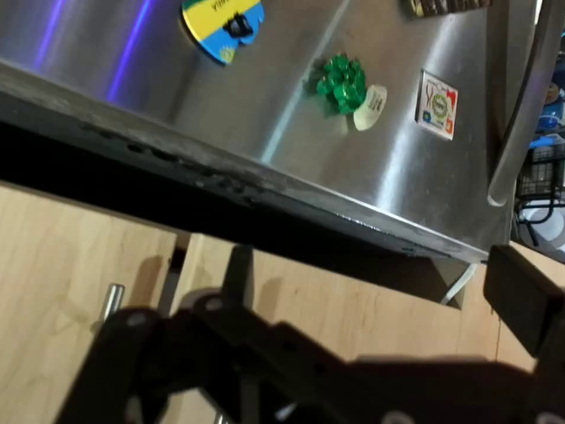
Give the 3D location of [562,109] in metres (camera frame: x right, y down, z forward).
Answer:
(1.154, -0.423, 1.773)

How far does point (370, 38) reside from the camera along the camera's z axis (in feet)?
1.22

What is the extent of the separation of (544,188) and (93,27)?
87.80 inches

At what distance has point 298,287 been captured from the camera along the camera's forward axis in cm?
41.4

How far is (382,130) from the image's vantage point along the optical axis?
38.1 cm

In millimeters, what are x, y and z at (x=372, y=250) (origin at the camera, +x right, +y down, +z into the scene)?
(122, 52, 583)

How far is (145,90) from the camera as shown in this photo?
0.879ft

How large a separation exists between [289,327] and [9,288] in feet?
0.92

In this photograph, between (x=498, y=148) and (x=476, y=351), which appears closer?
(x=498, y=148)

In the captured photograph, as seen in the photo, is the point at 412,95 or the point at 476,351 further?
the point at 476,351

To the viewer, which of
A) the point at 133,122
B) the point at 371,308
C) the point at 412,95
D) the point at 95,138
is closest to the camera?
the point at 133,122

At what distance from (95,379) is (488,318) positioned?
670mm

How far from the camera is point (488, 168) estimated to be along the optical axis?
19.52 inches

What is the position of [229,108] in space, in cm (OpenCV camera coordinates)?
(-3.6, -7.2, 29.9)

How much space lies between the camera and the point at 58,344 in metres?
0.32

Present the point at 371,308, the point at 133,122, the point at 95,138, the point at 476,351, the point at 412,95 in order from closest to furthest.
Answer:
the point at 133,122
the point at 95,138
the point at 412,95
the point at 371,308
the point at 476,351

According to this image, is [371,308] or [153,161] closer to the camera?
[153,161]

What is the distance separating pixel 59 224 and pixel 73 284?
0.150 ft

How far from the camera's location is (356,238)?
53.8 cm

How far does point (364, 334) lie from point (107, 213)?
0.29 meters

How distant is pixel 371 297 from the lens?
1.569 ft

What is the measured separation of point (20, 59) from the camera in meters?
0.23
